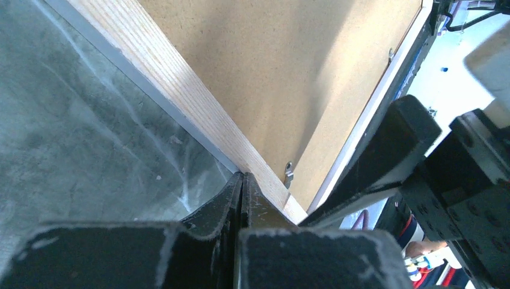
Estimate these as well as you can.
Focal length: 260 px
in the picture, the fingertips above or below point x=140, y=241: Above
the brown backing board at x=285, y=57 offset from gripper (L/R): Right 2.5 cm
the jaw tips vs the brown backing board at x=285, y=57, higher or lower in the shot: Lower
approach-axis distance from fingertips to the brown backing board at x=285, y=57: 5.9 cm
